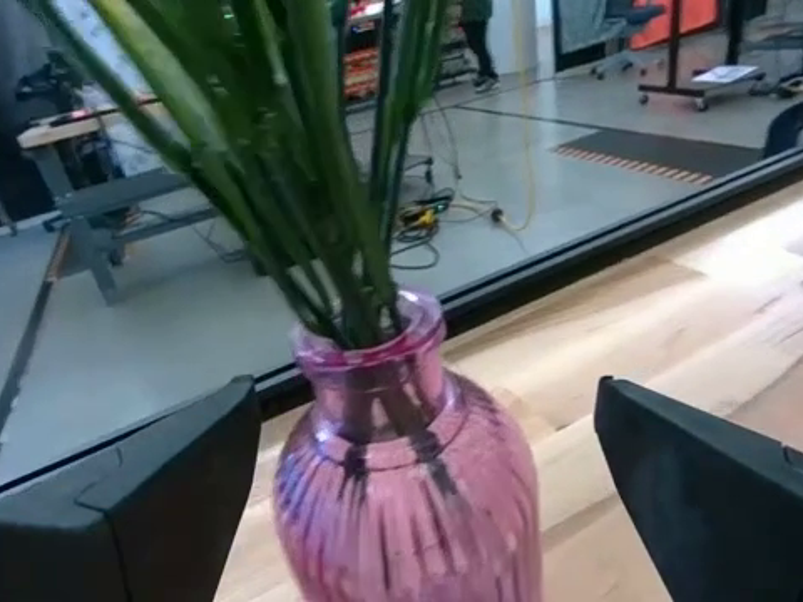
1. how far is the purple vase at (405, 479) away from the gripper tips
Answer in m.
0.016 metres
